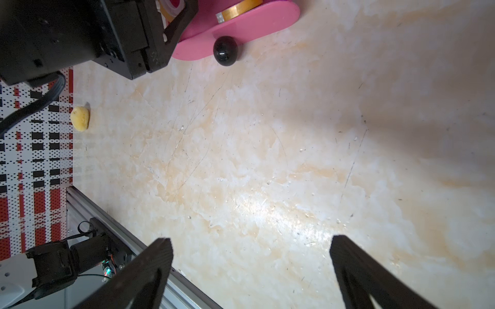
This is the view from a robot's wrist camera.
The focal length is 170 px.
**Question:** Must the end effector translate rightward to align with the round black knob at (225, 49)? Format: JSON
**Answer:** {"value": false}

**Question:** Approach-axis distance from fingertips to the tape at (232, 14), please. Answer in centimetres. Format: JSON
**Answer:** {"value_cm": 15.2}

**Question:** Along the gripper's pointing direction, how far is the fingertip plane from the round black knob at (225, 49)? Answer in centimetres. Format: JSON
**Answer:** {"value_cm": 17.1}

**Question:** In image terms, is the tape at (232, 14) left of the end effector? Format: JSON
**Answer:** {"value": true}

